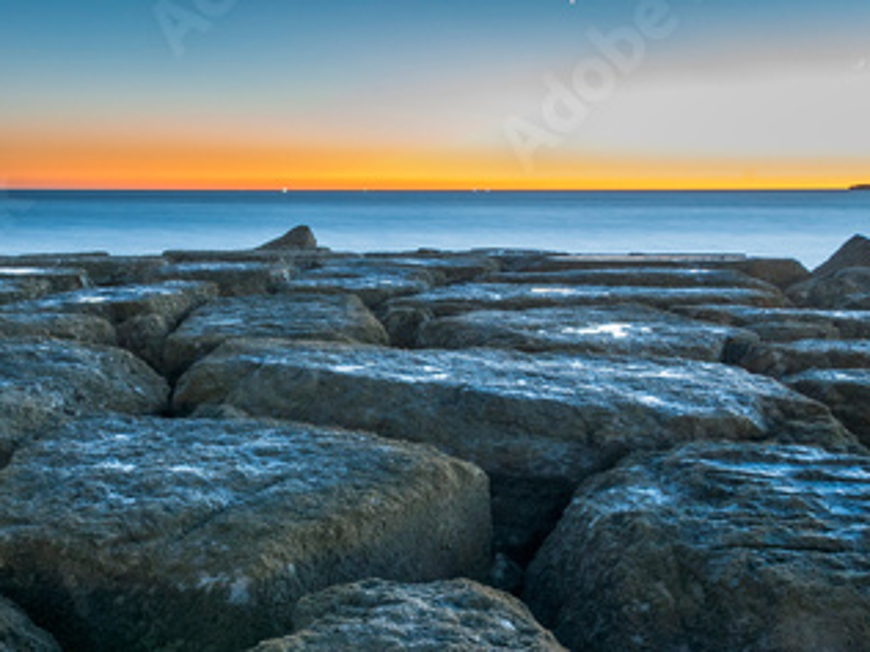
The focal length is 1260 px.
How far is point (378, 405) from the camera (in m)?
3.77
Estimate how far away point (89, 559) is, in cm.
281.5
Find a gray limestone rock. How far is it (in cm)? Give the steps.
Position in the image: (510, 411)
Edges: (180, 389), (852, 438)
Apparent size = √((852 - 180)² + (438 - 389)²) = 674 px
True size ≈ 200.0 cm
Depth = focal length × true size / apparent size = 1260 × 200.0 / 674 = 373.9 cm
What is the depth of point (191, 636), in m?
2.73
